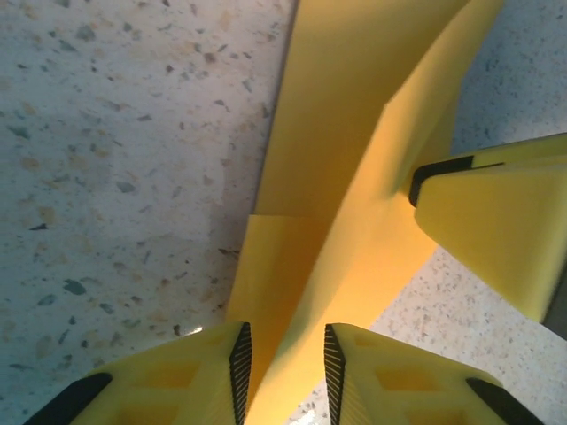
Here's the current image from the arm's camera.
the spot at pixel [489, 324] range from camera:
0.206 m
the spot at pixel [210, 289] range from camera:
0.101 m
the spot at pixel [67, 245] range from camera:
0.080 m
